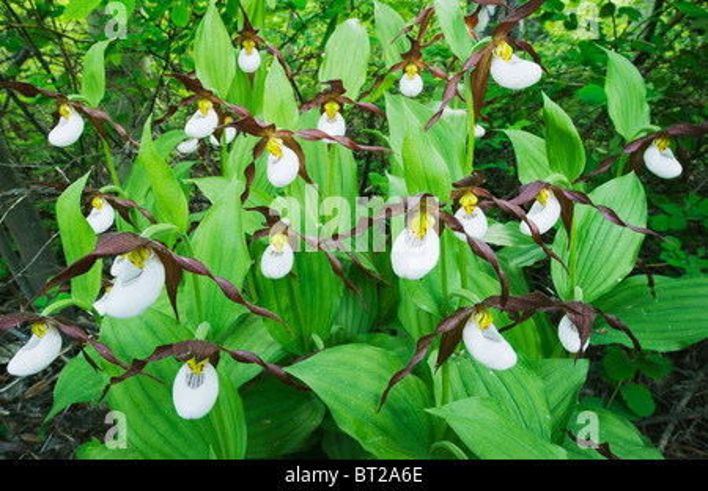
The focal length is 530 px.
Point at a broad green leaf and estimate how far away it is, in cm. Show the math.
Location: (222, 255)
Edge pixels: (216, 334), (233, 178)
Apparent span = √((233 - 216)² + (334 - 178)²) = 157 px
Actual span ≈ 7.3 cm
Depth = focal length × actual span / apparent span = 530 × 7.3 / 157 = 24.6 cm
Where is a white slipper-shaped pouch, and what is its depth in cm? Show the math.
Location: (488, 343)
Edge pixels: (468, 321), (510, 367)
Apparent span = √((510 - 468)² + (367 - 321)²) = 62 px
Actual span ≈ 2.7 cm
Depth = focal length × actual span / apparent span = 530 × 2.7 / 62 = 23.1 cm
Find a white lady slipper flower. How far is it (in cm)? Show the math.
Location: (132, 284)
Edge pixels: (110, 315), (154, 254)
Apparent span = √((154 - 110)² + (315 - 254)²) = 75 px
Actual span ≈ 3.0 cm
Depth = focal length × actual span / apparent span = 530 × 3.0 / 75 = 21.2 cm
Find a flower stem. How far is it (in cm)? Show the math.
Location: (469, 126)
Edge pixels: (468, 71), (469, 173)
Apparent span = √((469 - 468)² + (173 - 71)²) = 102 px
Actual span ≈ 5.3 cm
Depth = focal length × actual span / apparent span = 530 × 5.3 / 102 = 27.5 cm
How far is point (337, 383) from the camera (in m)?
0.24
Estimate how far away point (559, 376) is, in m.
0.28
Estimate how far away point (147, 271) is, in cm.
21.2
